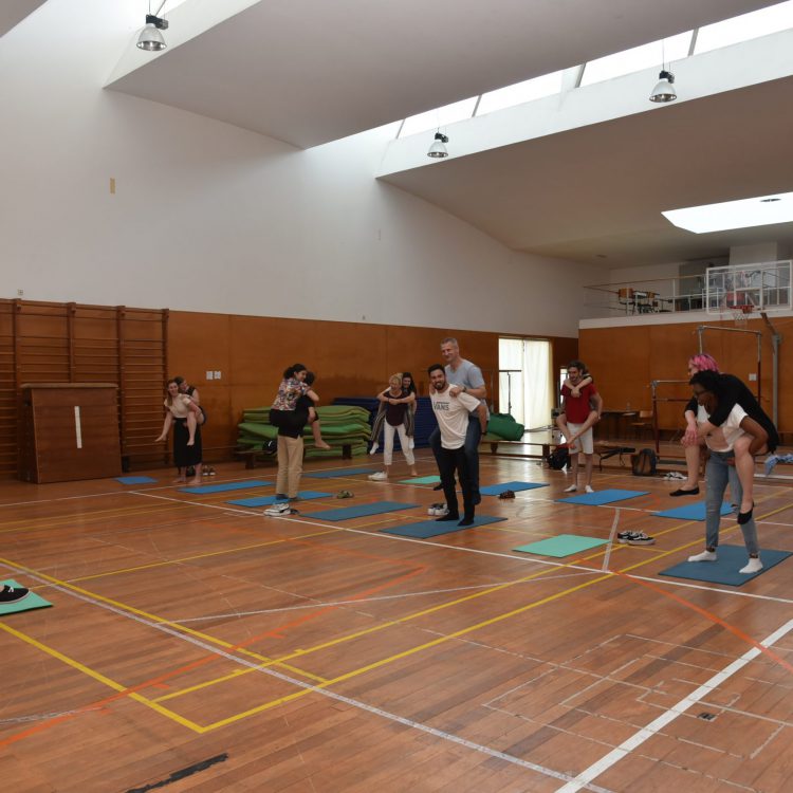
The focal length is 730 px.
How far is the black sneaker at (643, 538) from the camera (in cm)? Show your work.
Edge pixels: (628, 539), (655, 540)
Real span across the view ≈ 21.6 cm
Span in the image = √((655 − 628)² + (540 − 539)²) = 27 px
Depth = focal length × real span / span in the image = 730 × 21.6 / 27 = 584.0 cm
